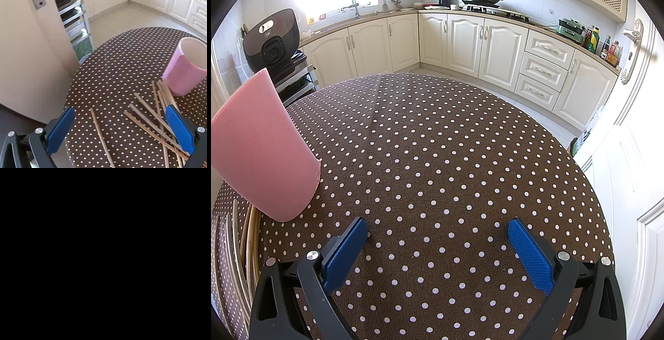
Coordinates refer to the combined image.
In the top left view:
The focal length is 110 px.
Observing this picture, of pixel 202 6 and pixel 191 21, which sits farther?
pixel 191 21

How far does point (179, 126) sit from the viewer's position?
71 millimetres

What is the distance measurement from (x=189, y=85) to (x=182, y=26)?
173.4 cm

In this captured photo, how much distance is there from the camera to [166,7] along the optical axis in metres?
1.268

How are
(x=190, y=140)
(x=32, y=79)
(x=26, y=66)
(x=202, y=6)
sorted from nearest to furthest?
1. (x=190, y=140)
2. (x=26, y=66)
3. (x=32, y=79)
4. (x=202, y=6)

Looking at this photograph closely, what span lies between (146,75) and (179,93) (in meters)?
0.087

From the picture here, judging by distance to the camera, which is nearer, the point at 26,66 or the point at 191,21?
the point at 26,66

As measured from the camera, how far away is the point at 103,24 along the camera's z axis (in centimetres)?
142.6

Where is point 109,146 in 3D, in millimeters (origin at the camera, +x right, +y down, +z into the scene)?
(6, 119, 193)

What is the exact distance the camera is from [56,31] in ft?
0.817

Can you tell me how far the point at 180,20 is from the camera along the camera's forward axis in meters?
1.232

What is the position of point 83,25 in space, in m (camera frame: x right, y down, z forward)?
(-0.164, -0.444, 0.786)

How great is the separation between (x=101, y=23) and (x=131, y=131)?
1568 mm

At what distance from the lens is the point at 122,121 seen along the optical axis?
0.212 metres

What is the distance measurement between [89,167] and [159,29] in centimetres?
43.0

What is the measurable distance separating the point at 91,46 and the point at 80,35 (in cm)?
16.2

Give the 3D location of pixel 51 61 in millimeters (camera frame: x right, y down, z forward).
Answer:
(-149, -59, 296)

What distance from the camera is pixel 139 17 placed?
4.693ft

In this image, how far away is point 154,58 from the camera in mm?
266

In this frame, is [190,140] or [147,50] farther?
[147,50]

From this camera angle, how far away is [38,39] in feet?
0.727

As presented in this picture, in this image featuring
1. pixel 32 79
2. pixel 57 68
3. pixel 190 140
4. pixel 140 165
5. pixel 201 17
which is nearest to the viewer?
pixel 190 140

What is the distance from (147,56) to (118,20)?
4.724 feet
